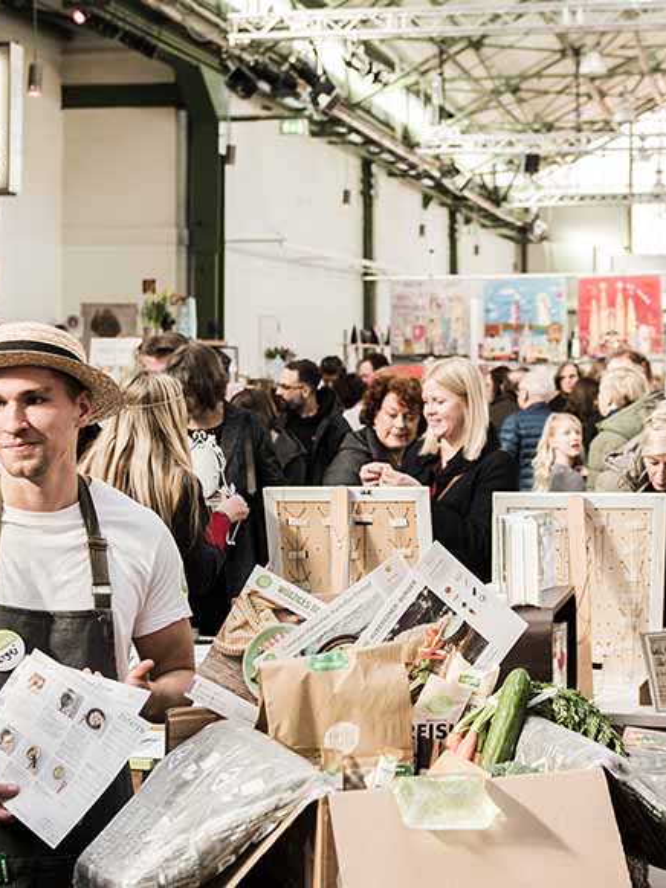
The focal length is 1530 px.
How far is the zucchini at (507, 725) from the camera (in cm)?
237.1
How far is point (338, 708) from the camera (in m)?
2.404
